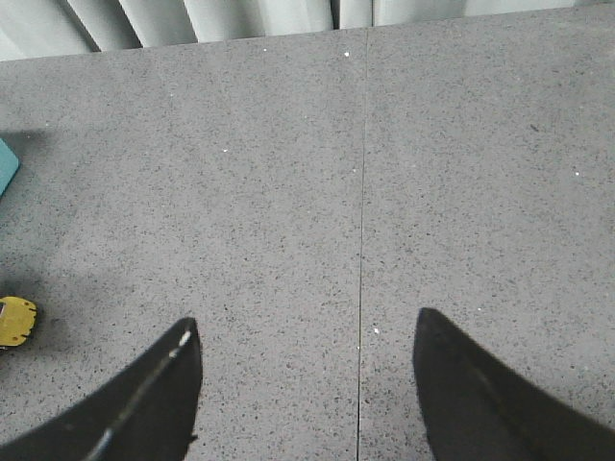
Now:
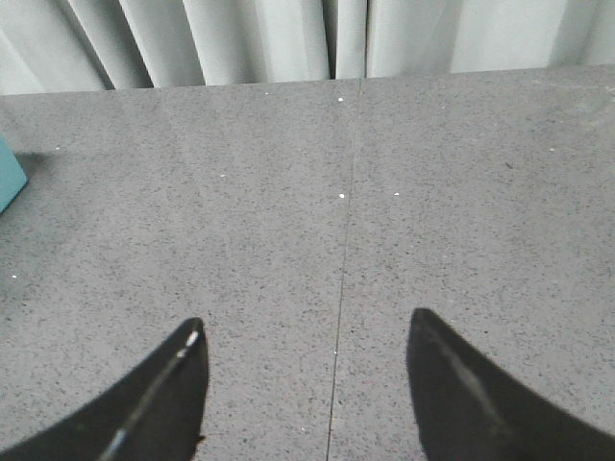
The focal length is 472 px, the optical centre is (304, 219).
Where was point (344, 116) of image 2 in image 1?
[352, 75]
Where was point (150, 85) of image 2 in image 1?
[138, 46]
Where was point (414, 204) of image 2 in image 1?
[433, 177]
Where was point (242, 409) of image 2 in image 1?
[268, 411]
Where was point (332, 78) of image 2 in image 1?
[335, 28]
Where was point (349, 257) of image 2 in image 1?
[366, 241]
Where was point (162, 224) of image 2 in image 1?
[167, 209]
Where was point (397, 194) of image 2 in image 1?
[414, 166]
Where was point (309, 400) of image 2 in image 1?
[335, 399]
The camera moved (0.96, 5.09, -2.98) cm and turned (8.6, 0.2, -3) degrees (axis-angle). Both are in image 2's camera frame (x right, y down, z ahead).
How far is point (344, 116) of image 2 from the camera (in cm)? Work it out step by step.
Same point in image 1: (352, 75)
Lens distortion: small
Without the rotation = (352, 75) rotated by (-8.6, -0.2, 3) degrees = (354, 152)
Shift in y = 152 - 116 = 36 px
Pixels from centre = 152 - 219 = -67 px
Depth = (focal length * move down - pixels from centre * move ahead) / shift = (472 * 5.09 - (-67) * (-2.98)) / 36 = (2402.48 - 199.66) / 36 = 2202.82 / 36 = 61.2 cm
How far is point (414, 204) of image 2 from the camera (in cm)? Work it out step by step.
Same point in image 1: (433, 177)
Lens distortion: small
Without the rotation = (433, 177) rotated by (-8.6, -0.2, 3) degrees = (431, 255)
Shift in y = 255 - 204 = 51 px
Pixels from centre = 255 - 219 = 36 px
Depth = (focal length * move down - pixels from centre * move ahead) / shift = (472 * 5.09 - 36 * (-2.98)) / 51 = (2402.48 - (-107.28)) / 51 = 2509.76 / 51 = 49.2 cm
